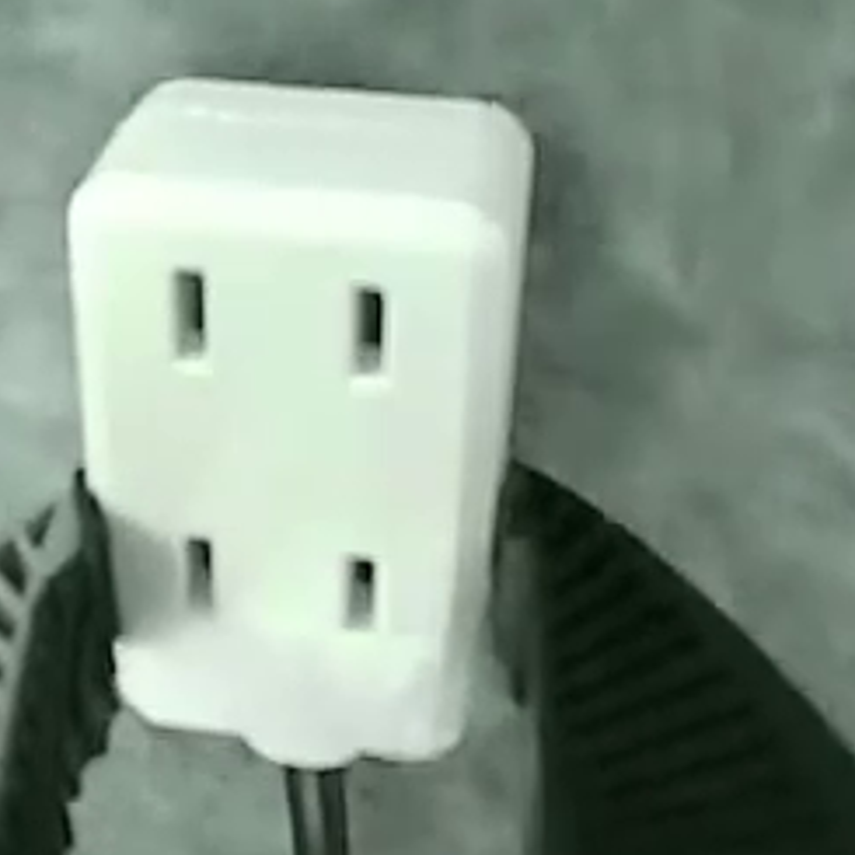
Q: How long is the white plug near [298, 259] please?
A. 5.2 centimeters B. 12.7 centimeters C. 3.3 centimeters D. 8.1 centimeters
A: A.
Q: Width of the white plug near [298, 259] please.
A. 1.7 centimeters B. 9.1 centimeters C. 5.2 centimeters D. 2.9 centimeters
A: D.
